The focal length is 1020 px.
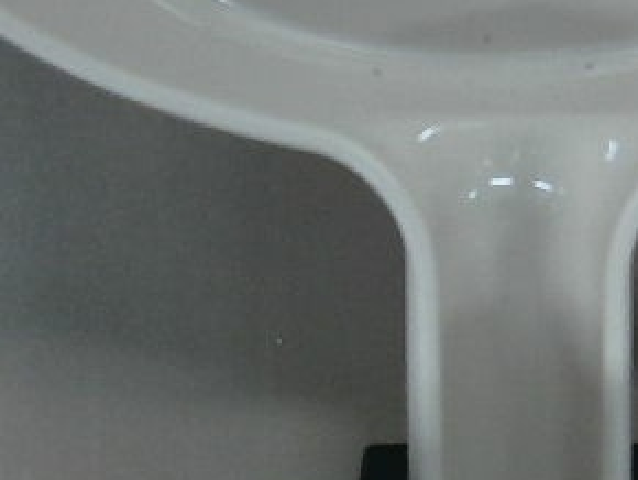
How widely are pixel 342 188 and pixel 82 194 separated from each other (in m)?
0.053

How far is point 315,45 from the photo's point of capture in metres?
0.177

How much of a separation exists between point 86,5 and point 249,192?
0.213ft

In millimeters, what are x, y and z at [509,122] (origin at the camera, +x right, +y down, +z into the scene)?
(27, -16, 141)

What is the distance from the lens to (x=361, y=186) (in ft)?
0.679

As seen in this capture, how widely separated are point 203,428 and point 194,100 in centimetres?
9.8

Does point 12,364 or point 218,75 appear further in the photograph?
point 12,364

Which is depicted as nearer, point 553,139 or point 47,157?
point 553,139

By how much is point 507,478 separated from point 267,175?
9.3 centimetres

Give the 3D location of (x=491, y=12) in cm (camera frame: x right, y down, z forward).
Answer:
(3.0, -3.9, 17.6)

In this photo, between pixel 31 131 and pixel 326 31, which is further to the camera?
pixel 31 131

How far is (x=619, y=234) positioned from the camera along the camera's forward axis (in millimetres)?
133

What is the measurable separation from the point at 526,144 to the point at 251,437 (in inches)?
3.95

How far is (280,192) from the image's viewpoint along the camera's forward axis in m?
0.209

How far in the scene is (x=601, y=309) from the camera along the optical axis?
0.444 ft

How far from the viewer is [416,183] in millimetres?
138

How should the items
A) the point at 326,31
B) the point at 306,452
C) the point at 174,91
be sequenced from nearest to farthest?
the point at 174,91 < the point at 326,31 < the point at 306,452

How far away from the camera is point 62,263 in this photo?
0.711ft

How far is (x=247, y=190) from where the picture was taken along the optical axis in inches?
8.27

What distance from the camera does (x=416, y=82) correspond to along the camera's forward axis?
0.160 m

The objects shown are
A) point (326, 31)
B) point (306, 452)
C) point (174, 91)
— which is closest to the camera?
point (174, 91)

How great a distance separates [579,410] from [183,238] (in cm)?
10.2

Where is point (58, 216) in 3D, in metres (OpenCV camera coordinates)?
(-0.053, -0.005, 0.216)
